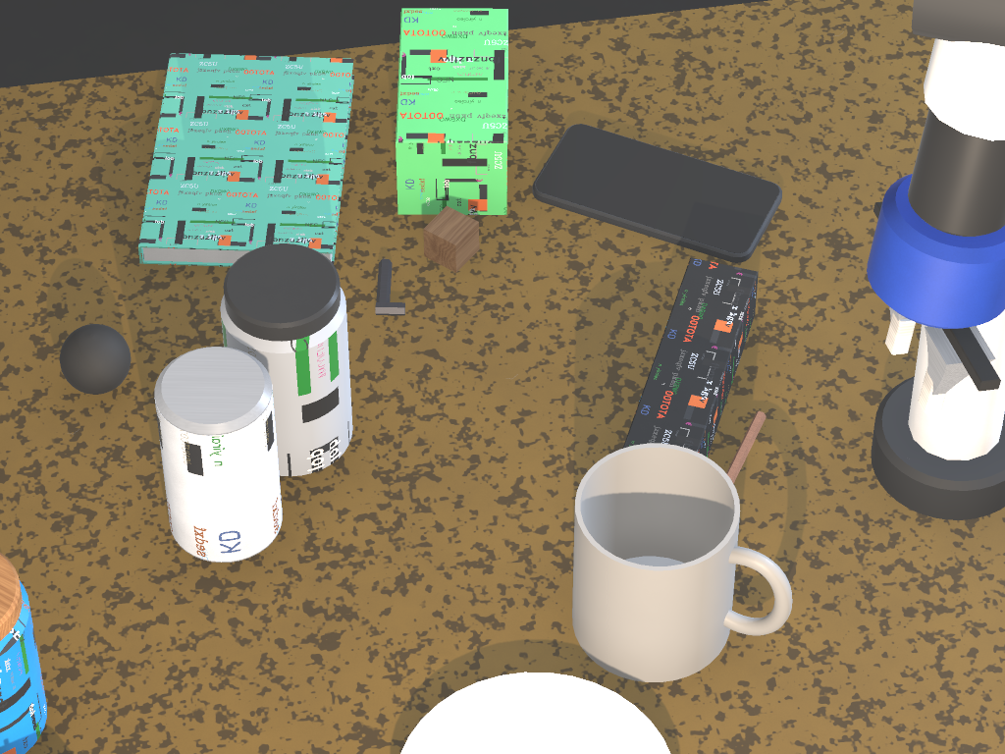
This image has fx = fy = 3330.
Along its longest axis, the phone near [658, 192] measures fifteen centimetres.
The real-world width of the block near [450, 239] is close to four centimetres.
The real-world width of the box near [697, 357] is close to five centimetres.
